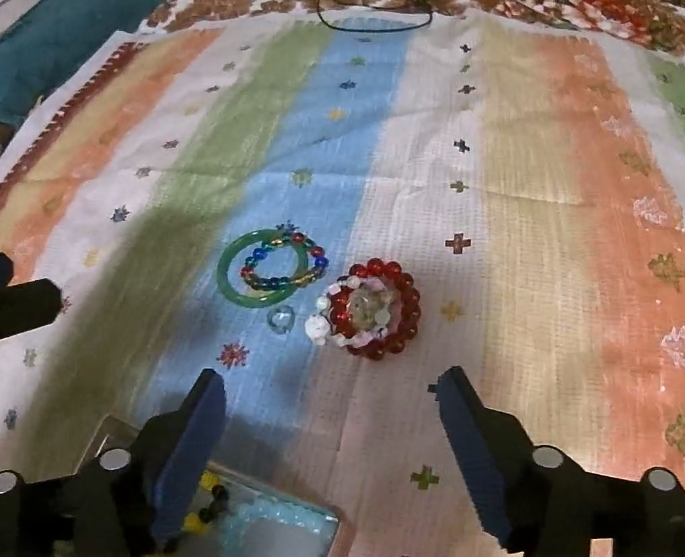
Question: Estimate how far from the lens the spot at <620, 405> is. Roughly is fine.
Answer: 222 mm

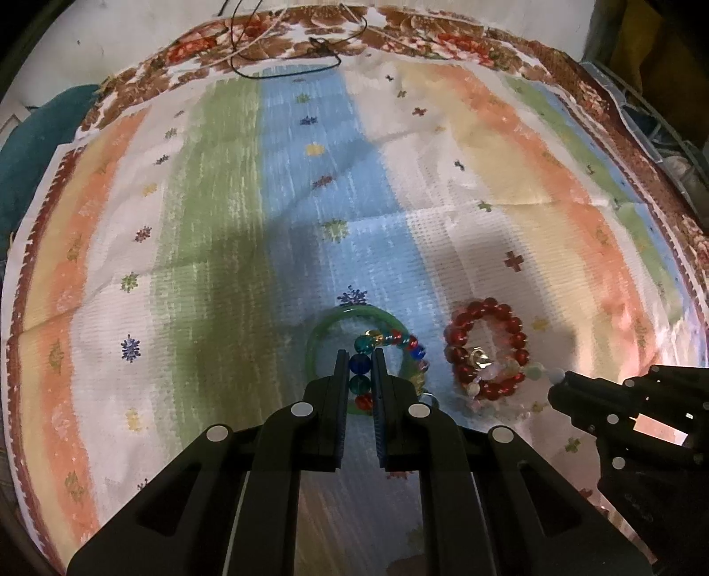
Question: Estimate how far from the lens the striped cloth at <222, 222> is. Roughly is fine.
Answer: 211 mm

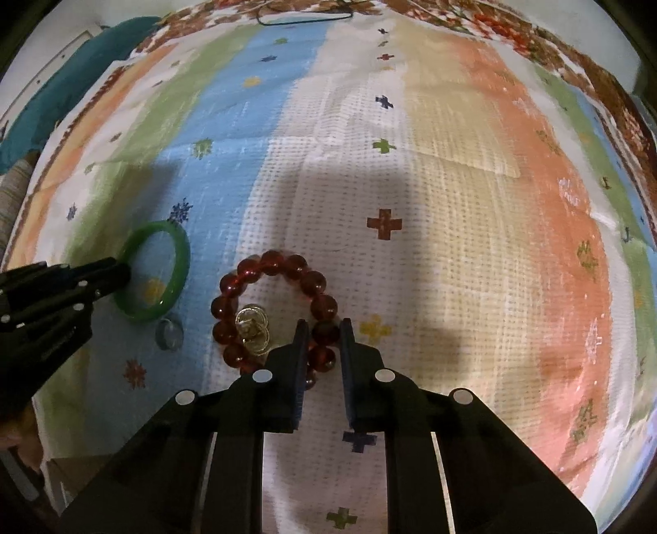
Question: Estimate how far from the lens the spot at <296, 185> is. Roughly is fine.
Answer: 153 mm

